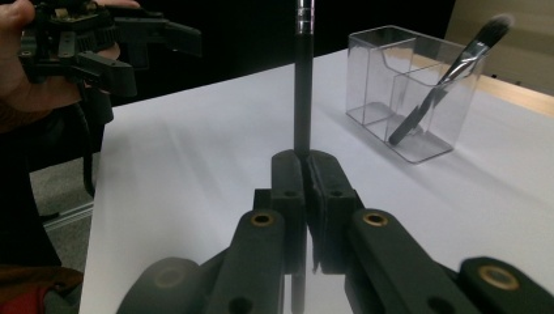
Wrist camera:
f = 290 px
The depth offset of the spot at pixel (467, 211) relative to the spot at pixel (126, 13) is -3.5 cm.
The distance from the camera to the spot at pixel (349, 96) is 35.2 cm.
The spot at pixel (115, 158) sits 35.1 cm from the camera.
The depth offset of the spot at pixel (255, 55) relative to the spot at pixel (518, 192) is 65.1 cm.
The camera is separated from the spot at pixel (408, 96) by 25.8 cm.
